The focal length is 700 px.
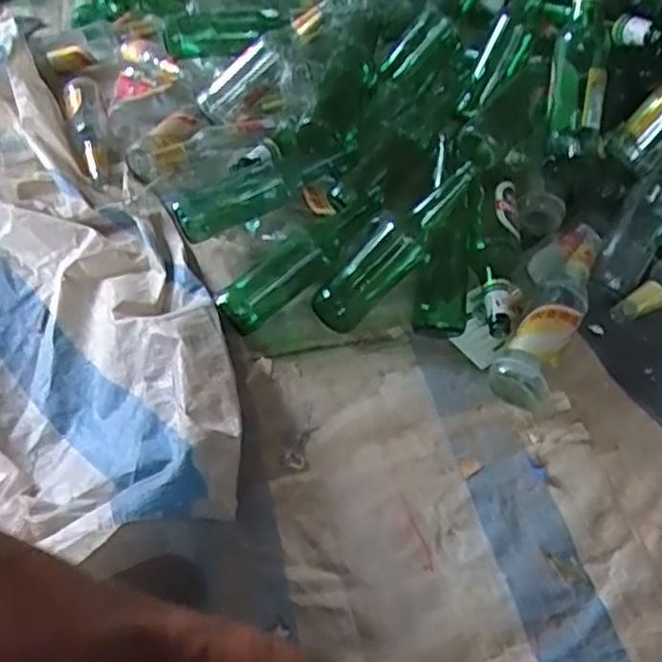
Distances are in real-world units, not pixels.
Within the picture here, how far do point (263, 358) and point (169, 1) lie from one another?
1.075 m

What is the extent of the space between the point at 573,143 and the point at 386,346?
0.390m

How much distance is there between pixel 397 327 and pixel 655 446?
0.351 m

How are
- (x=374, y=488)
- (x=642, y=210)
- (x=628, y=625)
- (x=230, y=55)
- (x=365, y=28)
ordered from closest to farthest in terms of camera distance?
(x=628, y=625), (x=374, y=488), (x=642, y=210), (x=365, y=28), (x=230, y=55)

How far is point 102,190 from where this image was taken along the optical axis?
1.207 meters

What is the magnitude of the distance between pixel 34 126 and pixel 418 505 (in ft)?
3.388

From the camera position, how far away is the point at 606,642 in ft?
2.259

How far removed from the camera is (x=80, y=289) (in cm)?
101.9

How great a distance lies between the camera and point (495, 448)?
839mm

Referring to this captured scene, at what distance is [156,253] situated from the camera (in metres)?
1.065

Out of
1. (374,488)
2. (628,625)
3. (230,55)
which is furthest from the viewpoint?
(230,55)

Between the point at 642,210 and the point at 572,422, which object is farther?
the point at 642,210

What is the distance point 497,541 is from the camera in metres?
0.758

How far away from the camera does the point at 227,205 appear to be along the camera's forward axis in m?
1.033

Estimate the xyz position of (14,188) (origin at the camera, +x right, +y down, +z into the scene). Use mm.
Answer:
(-549, -247, 1224)

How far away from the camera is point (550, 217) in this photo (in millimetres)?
1034

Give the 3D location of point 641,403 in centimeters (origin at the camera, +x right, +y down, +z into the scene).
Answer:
(39.5, 9.2, 89.7)

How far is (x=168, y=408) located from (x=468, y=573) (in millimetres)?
373

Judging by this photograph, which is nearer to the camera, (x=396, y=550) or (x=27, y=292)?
(x=396, y=550)

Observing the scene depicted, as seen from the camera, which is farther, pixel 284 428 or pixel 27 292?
pixel 27 292

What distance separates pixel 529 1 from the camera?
105.8 centimetres

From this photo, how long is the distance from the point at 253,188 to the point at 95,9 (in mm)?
951

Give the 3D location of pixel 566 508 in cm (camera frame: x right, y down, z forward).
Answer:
(26.3, 19.8, 78.5)
